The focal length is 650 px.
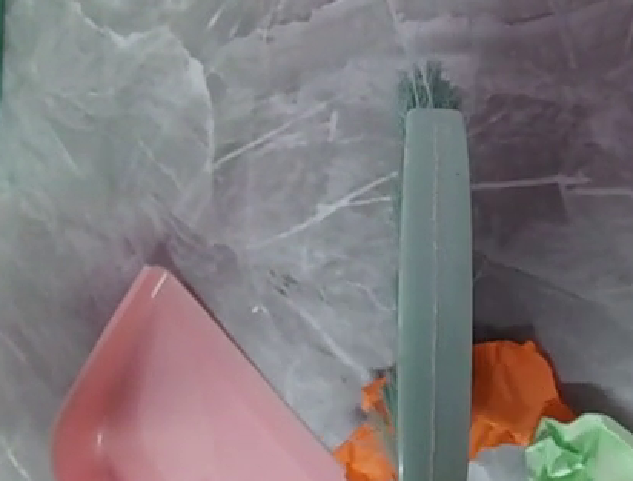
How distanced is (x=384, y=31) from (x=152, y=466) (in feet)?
0.738

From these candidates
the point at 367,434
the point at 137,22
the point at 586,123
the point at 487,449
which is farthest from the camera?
the point at 137,22

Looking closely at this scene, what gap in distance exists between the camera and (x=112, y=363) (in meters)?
0.306

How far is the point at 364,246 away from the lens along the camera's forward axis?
224mm

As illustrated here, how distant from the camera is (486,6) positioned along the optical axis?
0.628 feet

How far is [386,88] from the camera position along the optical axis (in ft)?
0.709

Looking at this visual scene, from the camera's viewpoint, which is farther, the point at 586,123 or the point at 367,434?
the point at 367,434

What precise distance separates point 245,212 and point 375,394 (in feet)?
0.294

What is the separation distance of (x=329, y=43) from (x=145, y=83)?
11.3 cm

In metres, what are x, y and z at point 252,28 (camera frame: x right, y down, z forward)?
(-0.028, -0.087, 0.255)

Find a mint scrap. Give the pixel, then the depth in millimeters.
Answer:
(596, 480), 170 millimeters

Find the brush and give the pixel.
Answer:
(434, 340)

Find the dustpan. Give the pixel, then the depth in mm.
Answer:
(194,464), 284 mm

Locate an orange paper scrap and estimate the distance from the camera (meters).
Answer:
[510, 394], 0.181 meters

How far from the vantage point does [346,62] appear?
226 millimetres

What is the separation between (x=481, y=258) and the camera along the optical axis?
197 millimetres

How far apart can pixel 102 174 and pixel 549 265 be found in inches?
9.32

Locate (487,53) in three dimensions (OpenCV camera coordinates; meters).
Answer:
(0.051, -0.060, 0.192)

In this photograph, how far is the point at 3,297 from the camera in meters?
0.426

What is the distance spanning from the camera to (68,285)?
0.357 m

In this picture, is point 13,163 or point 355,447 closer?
point 355,447
